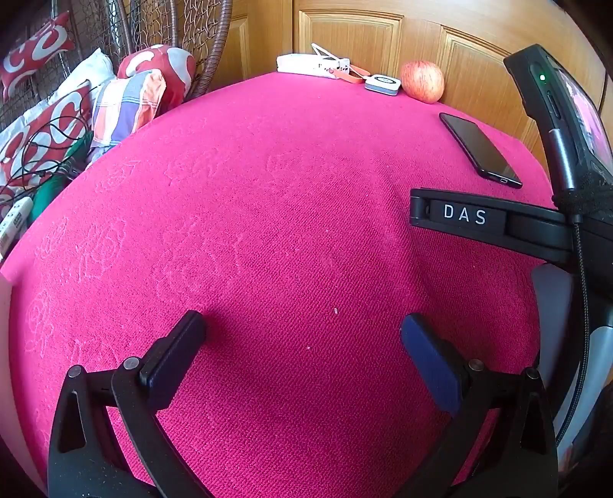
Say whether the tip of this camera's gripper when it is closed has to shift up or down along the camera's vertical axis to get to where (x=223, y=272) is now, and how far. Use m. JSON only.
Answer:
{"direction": "up", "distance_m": 0.023}

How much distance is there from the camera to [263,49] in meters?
0.419

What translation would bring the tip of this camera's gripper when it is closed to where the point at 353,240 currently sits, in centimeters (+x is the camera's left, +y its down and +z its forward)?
(-2.9, -4.1, 0.7)

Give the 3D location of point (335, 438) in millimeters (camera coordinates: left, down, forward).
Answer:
(-13, 78, 74)

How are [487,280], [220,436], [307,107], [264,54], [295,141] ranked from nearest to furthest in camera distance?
1. [220,436]
2. [487,280]
3. [295,141]
4. [307,107]
5. [264,54]

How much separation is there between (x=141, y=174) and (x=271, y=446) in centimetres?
24.0

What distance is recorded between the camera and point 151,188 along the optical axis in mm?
169

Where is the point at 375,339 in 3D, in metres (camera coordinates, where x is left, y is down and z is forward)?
(-0.033, 0.042, 0.102)

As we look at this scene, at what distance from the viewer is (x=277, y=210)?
0.151 m

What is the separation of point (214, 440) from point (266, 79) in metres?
0.518

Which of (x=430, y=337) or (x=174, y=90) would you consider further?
(x=174, y=90)

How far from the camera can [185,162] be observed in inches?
7.53

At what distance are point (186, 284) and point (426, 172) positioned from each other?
0.212 m

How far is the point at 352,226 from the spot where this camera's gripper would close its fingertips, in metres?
0.060

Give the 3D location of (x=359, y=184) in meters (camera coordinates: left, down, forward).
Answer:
(-0.042, -0.050, 0.170)

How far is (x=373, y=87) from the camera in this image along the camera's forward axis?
1.080 ft

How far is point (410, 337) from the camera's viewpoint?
0.093 meters

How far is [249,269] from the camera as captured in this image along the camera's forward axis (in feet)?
0.406

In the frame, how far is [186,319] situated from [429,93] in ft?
1.486

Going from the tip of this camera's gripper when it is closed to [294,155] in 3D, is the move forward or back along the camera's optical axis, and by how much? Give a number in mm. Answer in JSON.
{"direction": "forward", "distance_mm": 62}

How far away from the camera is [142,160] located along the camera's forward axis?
7.90 inches

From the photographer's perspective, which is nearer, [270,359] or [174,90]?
[270,359]

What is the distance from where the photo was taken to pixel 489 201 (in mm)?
74

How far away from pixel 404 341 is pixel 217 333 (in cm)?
8.8

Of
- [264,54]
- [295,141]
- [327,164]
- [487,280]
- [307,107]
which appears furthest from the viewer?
[264,54]

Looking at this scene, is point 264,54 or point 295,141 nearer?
point 295,141
